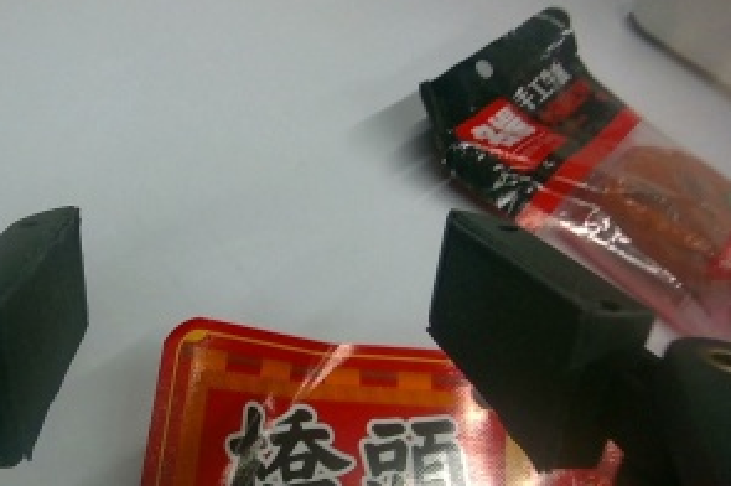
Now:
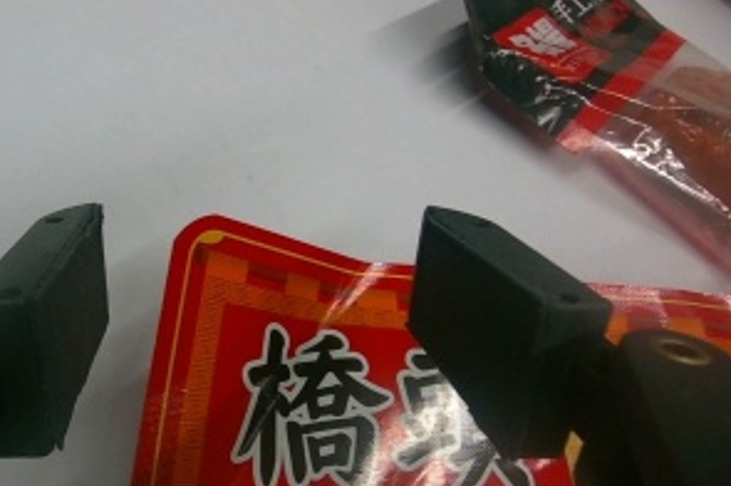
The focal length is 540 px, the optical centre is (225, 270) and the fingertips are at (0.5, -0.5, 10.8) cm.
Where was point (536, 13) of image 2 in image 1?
[498, 103]
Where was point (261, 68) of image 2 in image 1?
[249, 167]
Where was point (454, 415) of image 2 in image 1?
[409, 478]
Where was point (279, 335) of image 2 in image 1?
[256, 411]
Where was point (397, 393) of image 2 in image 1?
[359, 458]
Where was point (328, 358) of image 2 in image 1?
[299, 429]
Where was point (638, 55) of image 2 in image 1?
[592, 138]
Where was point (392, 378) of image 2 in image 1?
[355, 445]
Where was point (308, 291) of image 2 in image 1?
[281, 373]
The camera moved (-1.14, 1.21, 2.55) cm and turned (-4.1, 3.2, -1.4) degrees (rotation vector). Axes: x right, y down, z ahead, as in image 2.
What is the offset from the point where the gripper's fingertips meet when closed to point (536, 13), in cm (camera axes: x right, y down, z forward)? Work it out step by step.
Same point in image 1: (498, 103)
Lens distortion: small
Without the rotation = (498, 103) rotated by (4.1, -3.2, 1.4) degrees = (472, 71)
Parallax in x = 472 − 536 = -64 px
Pixels from centre = 472 − 225 = 247 px
Depth = (focal length × move right − pixels from centre × move ahead) ÷ parallax = (540 × (-1.14) − 247 × 2.55) ÷ (-64) = (-615.6 − 629.85) ÷ (-64) = -1245.45 ÷ (-64) = 19.5 cm
Right of the camera ≈ 11.4 cm
Down from the camera ≈ -9.4 cm
From the fingertips = (right, down, depth) − fingertips = (11.4, -9.4, 19.5) − (0.5, -0.5, 10.8) = (10.9, -8.9, 8.7) cm
Between the fingers? no
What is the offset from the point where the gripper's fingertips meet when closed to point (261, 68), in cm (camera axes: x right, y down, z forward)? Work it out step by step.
Same point in image 1: (249, 167)
Lens distortion: small
Without the rotation = (249, 167) rotated by (4.1, -3.2, 1.4) degrees = (222, 127)
Parallax in y = 127 − 68 = 59 px
Pixels from centre = 127 − 270 = -143 px
Depth = (focal length × move down − pixels from centre × move ahead) ÷ parallax = (540 × 1.21 − (-143) × 2.55) ÷ 59 = (653.4 − (-364.65)) ÷ 59 = 1018.05 ÷ 59 = 17.3 cm
Right of the camera = (x − centre x) × depth ÷ focal length = (261 − 225) × 17.3 ÷ 540 = 1.2 cm
Down from the camera = (y − centre y) × depth ÷ focal length = (68 − 270) × 17.3 ÷ 540 = -6.5 cm
From the fingertips = (right, down, depth) − fingertips = (1.2, -6.5, 17.3) − (0.5, -0.5, 10.8) = (0.7, -6.0, 6.5) cm
Between the fingers? no
